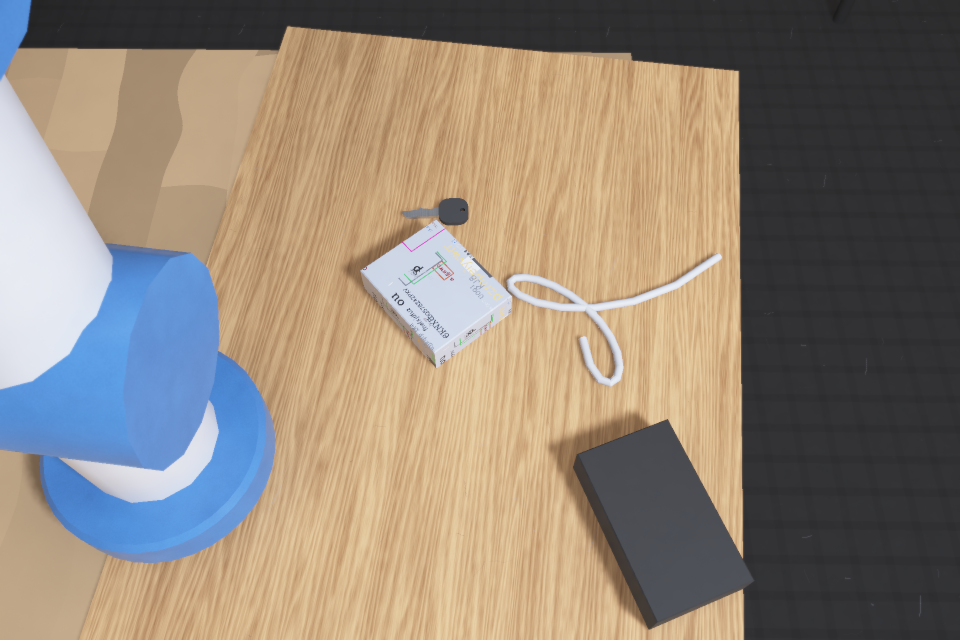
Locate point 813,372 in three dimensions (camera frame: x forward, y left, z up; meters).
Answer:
(1.465, -0.575, -0.091)

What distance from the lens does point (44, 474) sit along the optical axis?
52.6 centimetres

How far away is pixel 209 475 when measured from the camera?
52.6 cm

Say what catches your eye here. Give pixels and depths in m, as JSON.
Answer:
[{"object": "key", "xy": [443, 212], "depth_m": 0.658}]

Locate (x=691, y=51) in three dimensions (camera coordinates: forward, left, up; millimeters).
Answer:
(1822, -454, 576)

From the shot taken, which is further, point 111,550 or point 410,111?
point 410,111

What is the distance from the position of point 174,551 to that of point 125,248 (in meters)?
0.205

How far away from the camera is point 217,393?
0.552m

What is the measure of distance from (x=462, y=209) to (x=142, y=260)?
308mm

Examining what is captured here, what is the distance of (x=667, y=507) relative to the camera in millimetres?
524

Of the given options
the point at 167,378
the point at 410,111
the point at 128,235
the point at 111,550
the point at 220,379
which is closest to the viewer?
the point at 167,378

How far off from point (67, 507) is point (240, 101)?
1.193 ft

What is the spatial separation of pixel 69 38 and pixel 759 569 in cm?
173.7

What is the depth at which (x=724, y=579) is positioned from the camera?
0.503 meters

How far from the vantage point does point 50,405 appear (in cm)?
37.4

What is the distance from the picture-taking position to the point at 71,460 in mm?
455

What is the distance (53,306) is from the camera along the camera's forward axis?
34.7 cm

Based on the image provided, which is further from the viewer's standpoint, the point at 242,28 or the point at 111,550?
the point at 242,28
